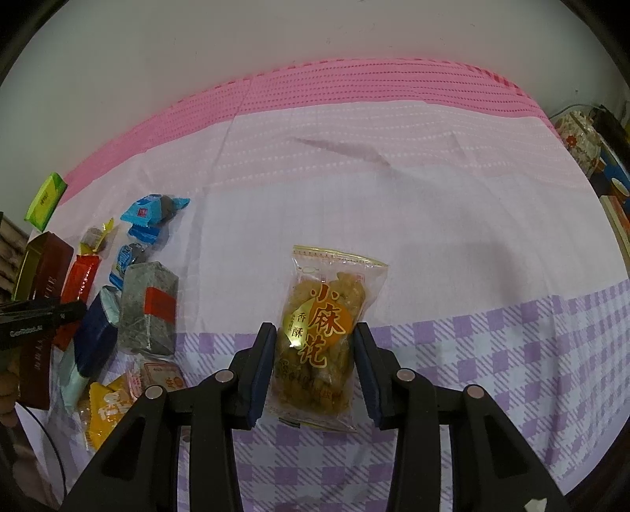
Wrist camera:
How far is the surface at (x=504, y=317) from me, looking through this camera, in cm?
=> The depth is 11.3cm.
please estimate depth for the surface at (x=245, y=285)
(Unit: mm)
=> 149mm, roughly.
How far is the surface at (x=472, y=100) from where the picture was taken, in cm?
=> It's 19.6cm away.
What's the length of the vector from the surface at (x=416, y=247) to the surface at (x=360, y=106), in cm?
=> I'd say 17.8cm.
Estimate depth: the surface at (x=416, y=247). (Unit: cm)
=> 14.1cm or so.
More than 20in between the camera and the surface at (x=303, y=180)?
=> No.
